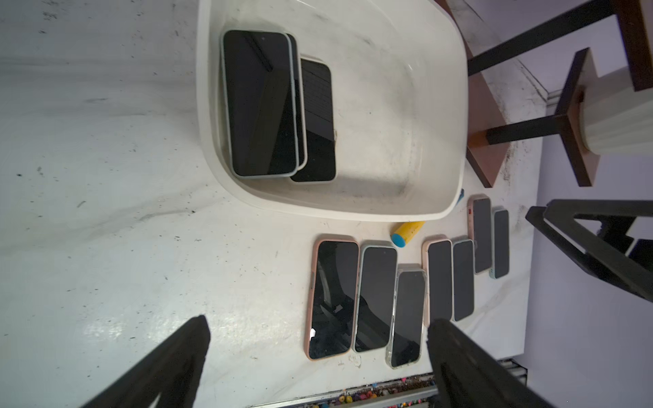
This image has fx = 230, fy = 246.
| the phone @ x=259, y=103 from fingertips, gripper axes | 0.07 m left, 0.06 m up and 0.21 m forward |
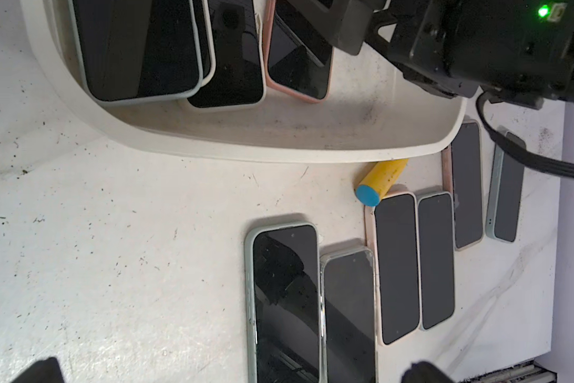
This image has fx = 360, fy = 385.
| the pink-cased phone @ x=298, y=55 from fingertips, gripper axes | 0.05 m right, 0.04 m up and 0.26 m forward |
